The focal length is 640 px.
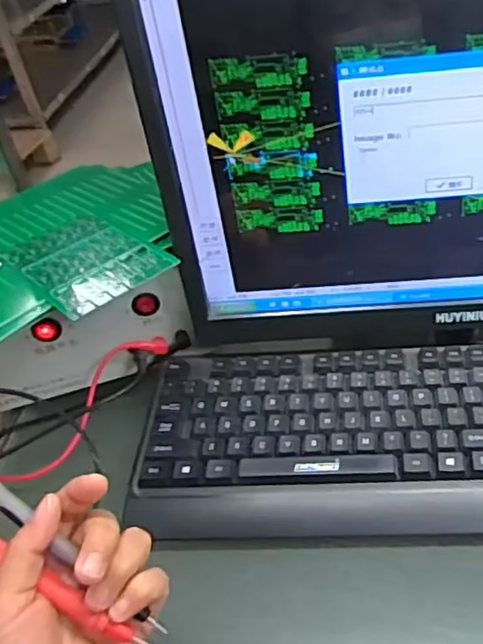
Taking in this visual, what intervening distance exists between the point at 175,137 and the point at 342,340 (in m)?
0.24

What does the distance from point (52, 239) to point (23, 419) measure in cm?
16.8

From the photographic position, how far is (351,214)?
459mm

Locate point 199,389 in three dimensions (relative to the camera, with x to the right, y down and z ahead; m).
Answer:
(-0.032, 0.056, 0.530)

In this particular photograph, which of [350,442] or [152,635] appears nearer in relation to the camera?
[152,635]

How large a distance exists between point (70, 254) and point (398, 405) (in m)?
0.28

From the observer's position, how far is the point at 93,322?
0.56m

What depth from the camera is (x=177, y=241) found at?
499mm

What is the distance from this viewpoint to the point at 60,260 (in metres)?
0.52

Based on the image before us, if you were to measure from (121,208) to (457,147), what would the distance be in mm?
291

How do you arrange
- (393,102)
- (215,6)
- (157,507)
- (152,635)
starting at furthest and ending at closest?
(215,6) → (157,507) → (393,102) → (152,635)

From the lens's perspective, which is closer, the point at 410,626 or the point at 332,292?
the point at 410,626

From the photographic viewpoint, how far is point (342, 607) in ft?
1.26

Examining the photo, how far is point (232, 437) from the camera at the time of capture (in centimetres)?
48.5

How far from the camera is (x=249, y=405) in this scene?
0.50m

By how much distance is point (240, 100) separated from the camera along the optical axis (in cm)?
43.4

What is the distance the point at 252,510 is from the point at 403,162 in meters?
0.26

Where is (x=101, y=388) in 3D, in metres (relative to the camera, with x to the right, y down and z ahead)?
(-0.119, 0.059, 0.580)

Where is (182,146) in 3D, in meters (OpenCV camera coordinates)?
(-0.038, -0.120, 0.457)

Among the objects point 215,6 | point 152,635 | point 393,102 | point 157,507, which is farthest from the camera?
point 215,6

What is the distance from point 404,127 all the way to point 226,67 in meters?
0.12

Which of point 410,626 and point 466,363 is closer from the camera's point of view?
point 410,626

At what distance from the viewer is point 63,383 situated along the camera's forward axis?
592 mm
